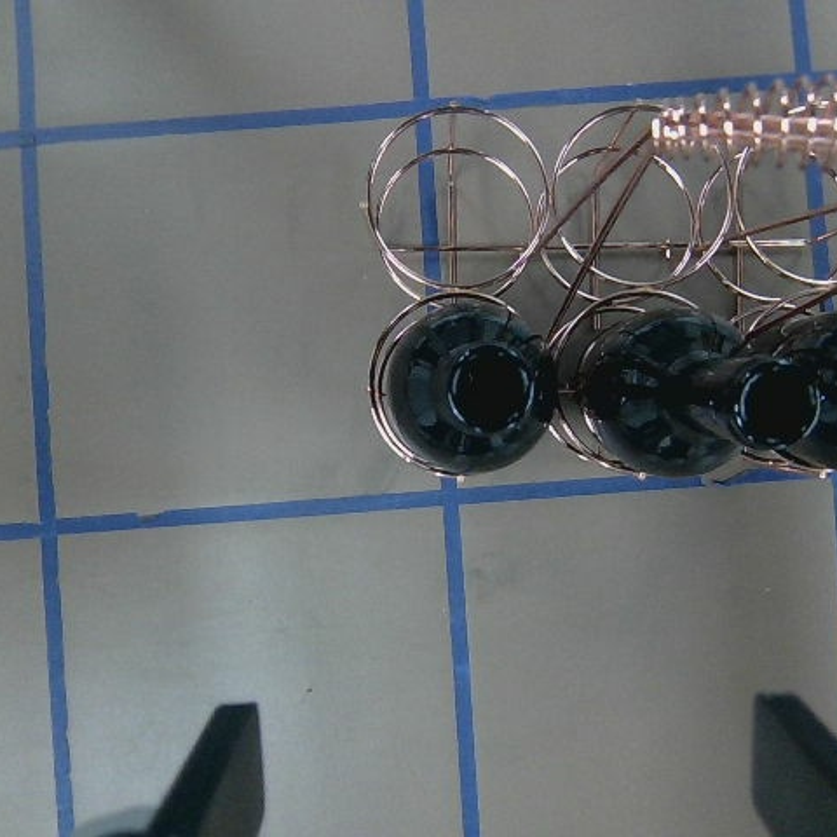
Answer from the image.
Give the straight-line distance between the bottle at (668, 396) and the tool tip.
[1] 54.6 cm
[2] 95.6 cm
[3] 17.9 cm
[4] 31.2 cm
[3]
